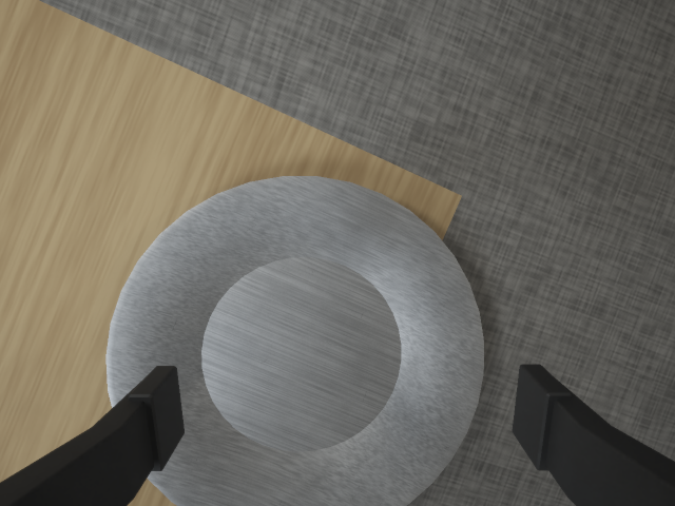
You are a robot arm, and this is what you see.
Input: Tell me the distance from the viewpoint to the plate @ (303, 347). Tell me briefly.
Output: The depth of the plate @ (303, 347) is 19.8 centimetres.
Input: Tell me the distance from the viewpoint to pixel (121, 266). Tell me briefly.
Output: The depth of pixel (121, 266) is 19.1 centimetres.
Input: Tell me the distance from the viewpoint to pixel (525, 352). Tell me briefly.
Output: The depth of pixel (525, 352) is 21.3 centimetres.
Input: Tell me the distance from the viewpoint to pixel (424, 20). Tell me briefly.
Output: The depth of pixel (424, 20) is 19.5 centimetres.
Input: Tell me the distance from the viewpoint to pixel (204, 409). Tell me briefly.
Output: The depth of pixel (204, 409) is 19.3 centimetres.
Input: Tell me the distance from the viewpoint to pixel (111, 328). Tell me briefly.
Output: The depth of pixel (111, 328) is 17.5 centimetres.
